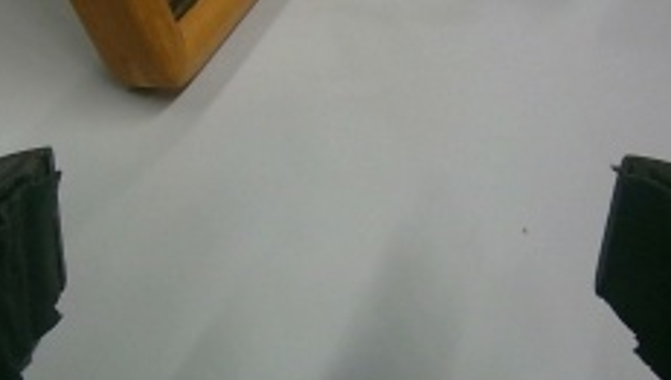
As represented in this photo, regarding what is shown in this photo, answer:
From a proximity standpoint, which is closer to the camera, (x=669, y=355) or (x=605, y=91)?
(x=669, y=355)

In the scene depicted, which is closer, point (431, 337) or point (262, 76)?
point (431, 337)

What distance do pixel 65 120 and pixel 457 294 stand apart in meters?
0.112

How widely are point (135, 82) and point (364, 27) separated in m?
0.083

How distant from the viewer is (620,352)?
0.160m

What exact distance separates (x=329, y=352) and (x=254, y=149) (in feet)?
0.196

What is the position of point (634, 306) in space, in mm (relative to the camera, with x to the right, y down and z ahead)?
(40, 15, 89)

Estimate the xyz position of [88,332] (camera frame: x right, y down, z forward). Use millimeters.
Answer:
(-54, 31, 134)

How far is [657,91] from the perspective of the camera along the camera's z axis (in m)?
0.224

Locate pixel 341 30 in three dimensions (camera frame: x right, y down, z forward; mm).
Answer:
(1, -53, 210)

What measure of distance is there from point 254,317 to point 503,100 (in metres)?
0.111

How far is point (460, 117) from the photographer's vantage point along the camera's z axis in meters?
0.196

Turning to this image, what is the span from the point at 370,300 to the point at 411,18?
0.111 metres

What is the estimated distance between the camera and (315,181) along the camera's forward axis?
17.0cm

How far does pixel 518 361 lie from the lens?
0.501 feet

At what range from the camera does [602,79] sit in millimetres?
221

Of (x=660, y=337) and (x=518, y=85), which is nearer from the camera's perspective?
(x=660, y=337)

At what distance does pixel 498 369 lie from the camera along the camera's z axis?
0.493 feet

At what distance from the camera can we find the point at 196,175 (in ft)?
0.536

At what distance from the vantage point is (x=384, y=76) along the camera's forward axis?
201mm

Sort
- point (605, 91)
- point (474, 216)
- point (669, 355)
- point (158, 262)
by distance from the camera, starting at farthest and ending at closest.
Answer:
point (605, 91), point (474, 216), point (158, 262), point (669, 355)

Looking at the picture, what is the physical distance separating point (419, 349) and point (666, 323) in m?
0.072

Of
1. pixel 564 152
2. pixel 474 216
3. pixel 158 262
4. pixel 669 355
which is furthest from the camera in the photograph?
pixel 564 152
